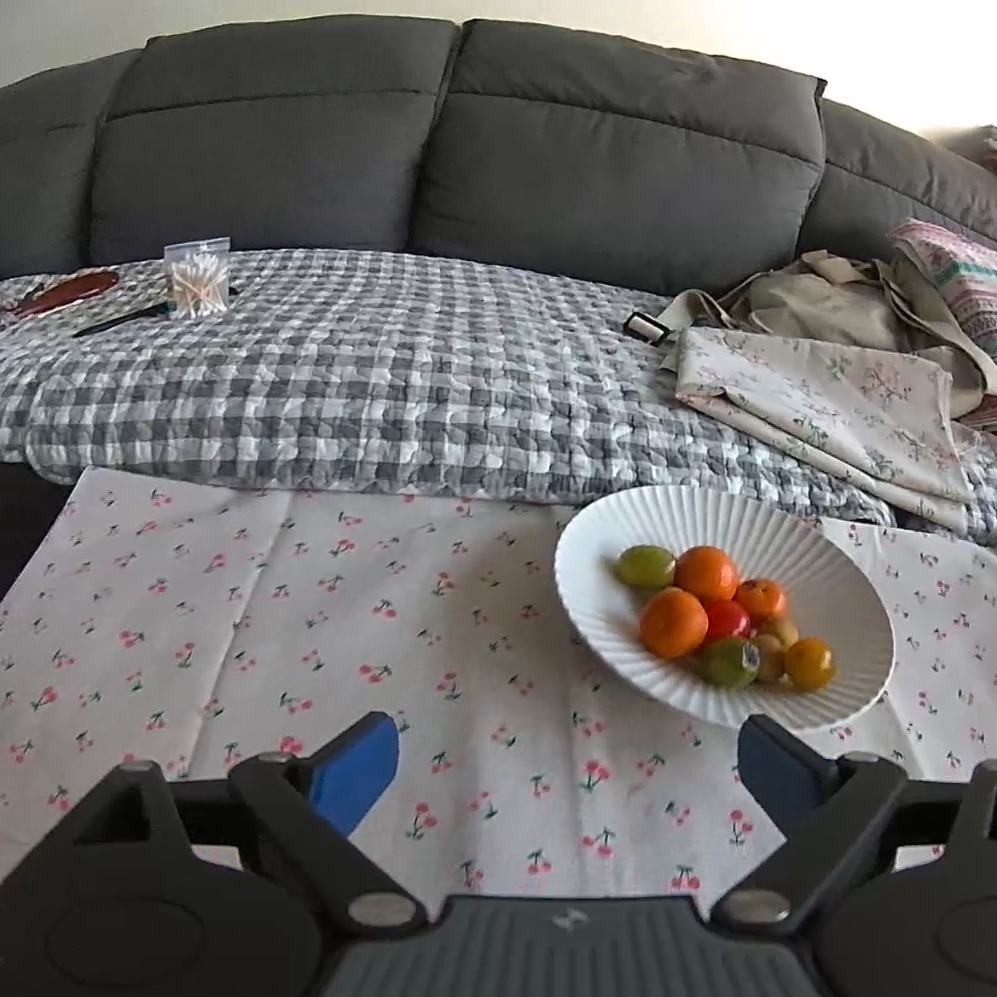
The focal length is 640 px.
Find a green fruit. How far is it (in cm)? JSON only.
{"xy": [645, 567], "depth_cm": 38.0}
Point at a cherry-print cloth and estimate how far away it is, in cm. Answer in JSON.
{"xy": [194, 629], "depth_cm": 32.4}
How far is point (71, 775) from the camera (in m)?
0.234
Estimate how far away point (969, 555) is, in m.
0.482
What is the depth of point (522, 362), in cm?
51.4
